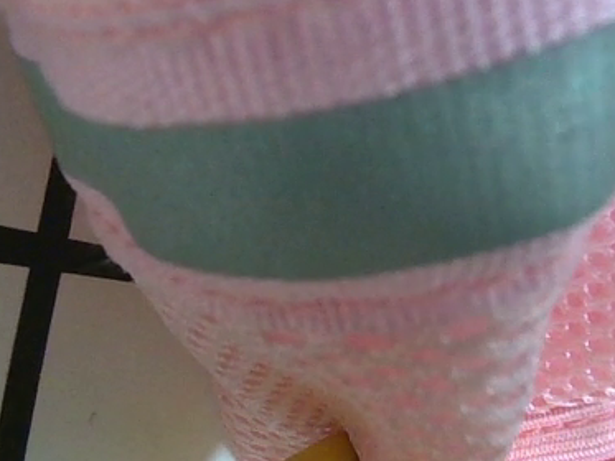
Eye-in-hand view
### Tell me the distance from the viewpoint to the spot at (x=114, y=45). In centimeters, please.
~4.5 cm

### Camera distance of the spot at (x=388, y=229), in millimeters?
~47 mm

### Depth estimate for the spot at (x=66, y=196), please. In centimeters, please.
~7.8 cm

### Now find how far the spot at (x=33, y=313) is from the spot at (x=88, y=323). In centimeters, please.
~0.7 cm

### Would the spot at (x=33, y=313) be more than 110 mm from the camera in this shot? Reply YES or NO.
NO

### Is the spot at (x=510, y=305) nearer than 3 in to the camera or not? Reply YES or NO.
YES

